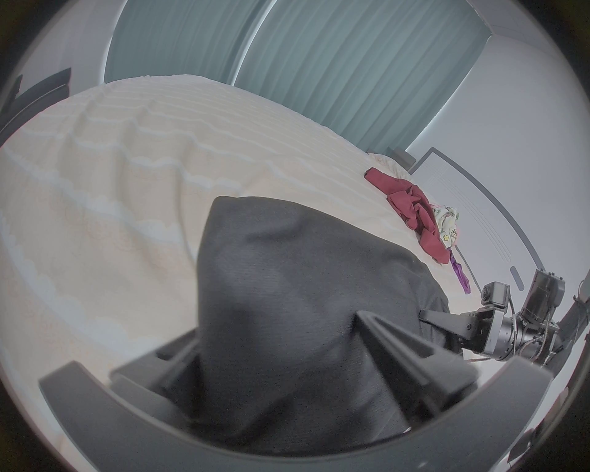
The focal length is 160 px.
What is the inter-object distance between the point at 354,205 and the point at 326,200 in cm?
7.4

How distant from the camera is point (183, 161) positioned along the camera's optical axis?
0.142 meters

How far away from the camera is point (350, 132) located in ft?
4.317

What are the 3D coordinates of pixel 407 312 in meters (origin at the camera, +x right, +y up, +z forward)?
(0.129, -0.087, 0.148)

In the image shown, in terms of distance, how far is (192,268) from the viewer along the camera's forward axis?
9.0cm

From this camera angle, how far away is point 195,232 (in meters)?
0.106

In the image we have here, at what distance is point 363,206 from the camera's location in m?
0.295

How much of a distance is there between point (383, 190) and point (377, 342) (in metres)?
0.519

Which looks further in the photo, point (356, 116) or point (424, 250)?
point (356, 116)

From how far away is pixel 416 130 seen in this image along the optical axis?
4.061ft

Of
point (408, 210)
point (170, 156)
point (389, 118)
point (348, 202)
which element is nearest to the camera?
point (170, 156)

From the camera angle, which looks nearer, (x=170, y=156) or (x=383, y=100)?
(x=170, y=156)

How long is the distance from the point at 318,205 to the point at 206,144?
17.5cm

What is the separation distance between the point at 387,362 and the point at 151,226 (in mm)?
165

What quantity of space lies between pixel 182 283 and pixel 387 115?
1866mm

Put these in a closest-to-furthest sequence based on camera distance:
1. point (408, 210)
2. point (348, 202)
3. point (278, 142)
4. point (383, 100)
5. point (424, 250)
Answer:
point (348, 202)
point (278, 142)
point (424, 250)
point (408, 210)
point (383, 100)

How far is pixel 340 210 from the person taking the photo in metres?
0.236

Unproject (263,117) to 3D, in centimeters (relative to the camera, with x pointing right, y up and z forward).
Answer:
(-9.4, 36.2, 41.3)

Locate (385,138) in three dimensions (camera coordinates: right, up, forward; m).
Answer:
(0.948, 1.022, 1.366)

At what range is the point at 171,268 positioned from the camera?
0.270ft

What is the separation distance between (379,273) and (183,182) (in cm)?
21.6

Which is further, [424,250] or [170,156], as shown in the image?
[424,250]

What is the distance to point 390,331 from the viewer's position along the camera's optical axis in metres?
0.071
